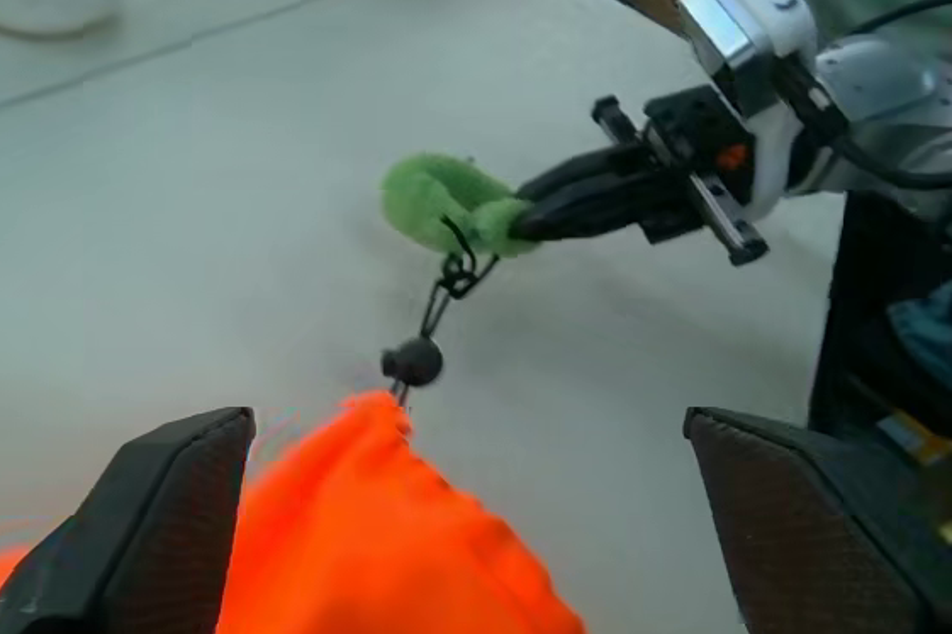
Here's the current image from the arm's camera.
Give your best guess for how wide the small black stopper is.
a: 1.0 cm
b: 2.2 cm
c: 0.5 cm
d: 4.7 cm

b

